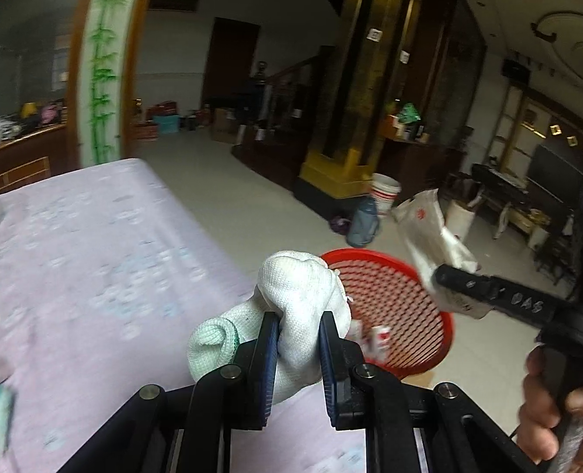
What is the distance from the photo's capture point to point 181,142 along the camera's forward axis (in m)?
3.393

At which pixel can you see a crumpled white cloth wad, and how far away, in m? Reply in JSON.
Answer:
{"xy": [301, 290], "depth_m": 0.113}

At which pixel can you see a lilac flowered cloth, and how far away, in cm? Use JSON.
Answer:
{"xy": [83, 265], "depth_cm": 29.5}

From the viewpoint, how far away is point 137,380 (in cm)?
19.3

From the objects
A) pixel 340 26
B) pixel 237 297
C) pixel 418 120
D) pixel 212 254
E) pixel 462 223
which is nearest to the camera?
pixel 237 297

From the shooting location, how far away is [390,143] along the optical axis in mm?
2338

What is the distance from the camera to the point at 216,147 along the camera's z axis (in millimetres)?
3395

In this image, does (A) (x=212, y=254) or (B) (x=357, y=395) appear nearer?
(B) (x=357, y=395)

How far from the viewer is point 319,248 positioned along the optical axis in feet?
5.998

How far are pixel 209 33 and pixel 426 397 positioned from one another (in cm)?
513.5

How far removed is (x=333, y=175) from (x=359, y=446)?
6.587 feet

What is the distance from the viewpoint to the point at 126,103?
860 mm

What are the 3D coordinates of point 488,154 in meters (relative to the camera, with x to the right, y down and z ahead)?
(3.504, -1.531, 3.674)

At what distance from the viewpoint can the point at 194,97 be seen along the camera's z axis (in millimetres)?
4056

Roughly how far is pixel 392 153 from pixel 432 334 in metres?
2.358

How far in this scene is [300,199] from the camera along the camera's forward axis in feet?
7.755

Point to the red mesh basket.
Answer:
(391, 304)

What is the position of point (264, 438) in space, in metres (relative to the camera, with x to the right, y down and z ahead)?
(-0.024, 0.166, 0.173)

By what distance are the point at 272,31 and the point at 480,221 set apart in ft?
15.955
